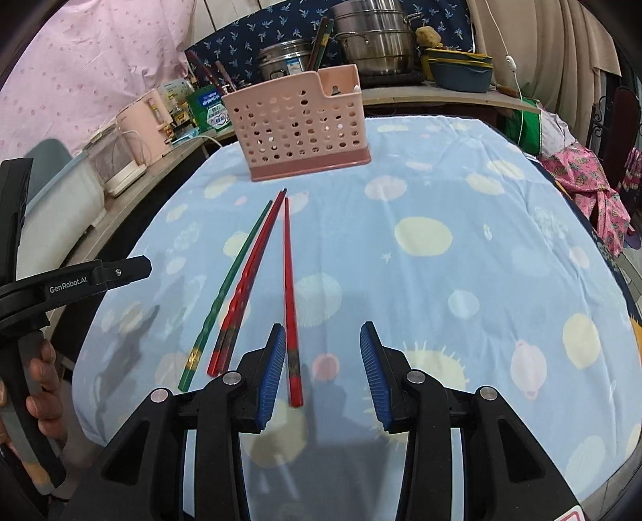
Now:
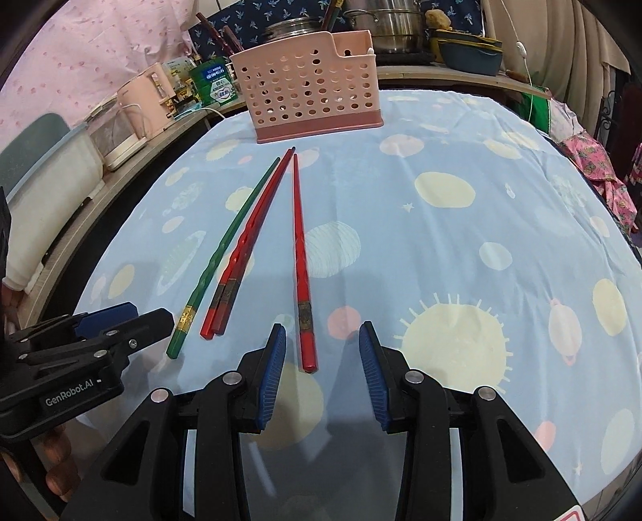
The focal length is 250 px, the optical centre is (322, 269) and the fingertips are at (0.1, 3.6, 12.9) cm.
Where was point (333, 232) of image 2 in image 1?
[318, 283]
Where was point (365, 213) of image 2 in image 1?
[347, 264]
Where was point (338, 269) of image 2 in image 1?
[322, 320]
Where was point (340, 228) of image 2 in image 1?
[324, 280]
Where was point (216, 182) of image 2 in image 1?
[214, 223]
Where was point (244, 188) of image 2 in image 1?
[240, 232]
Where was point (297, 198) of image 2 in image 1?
[288, 247]
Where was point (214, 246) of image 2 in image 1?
[215, 293]
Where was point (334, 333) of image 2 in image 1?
[317, 376]
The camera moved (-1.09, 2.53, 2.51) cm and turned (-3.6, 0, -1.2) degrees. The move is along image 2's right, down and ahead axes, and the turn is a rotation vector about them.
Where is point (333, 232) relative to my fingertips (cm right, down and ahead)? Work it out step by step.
In image 1: (318, 283)
Lens distortion: small
Corrected for the turn = (318, 283) rotated by (3.6, 0, 1.2) degrees = (318, 267)
Shift in y = 267 − 232 = 35 px
Pixels from centre = 267 − 269 = -2 px
Depth = (focal length × move down − pixels from centre × move ahead) / shift = (250 × 2.53 − (-2) × 2.51) / 35 = (632.5 − (-5.02)) / 35 = 637.52 / 35 = 18.2 cm
Right of the camera = (x − centre x) × depth / focal length = (333 − 322) × 18.2 / 250 = 0.8 cm
Down from the camera = (y − centre y) × depth / focal length = (232 − 269) × 18.2 / 250 = -2.7 cm
Offset = (right, down, depth) − fingertips = (0.8, -2.7, 18.2) − (0.1, 3.6, 12.9) = (0.7, -6.3, 5.3) cm
Between the fingers? no
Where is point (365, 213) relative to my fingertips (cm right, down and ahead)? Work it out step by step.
In image 1: (347, 264)
Lens distortion: small
Corrected for the turn = (347, 264) rotated by (3.6, 0, 1.2) degrees = (347, 249)
Shift in y = 249 − 213 = 36 px
Pixels from centre = 249 − 269 = -20 px
Depth = (focal length × move down − pixels from centre × move ahead) / shift = (250 × 2.53 − (-20) × 2.51) / 36 = (632.5 − (-50.2)) / 36 = 682.7 / 36 = 19.0 cm
Right of the camera ≈ 3.3 cm
Down from the camera ≈ -4.4 cm
Offset = (right, down, depth) − fingertips = (3.3, -4.4, 19.0) − (0.1, 3.6, 12.9) = (3.2, -8.0, 6.1) cm
Between the fingers? no
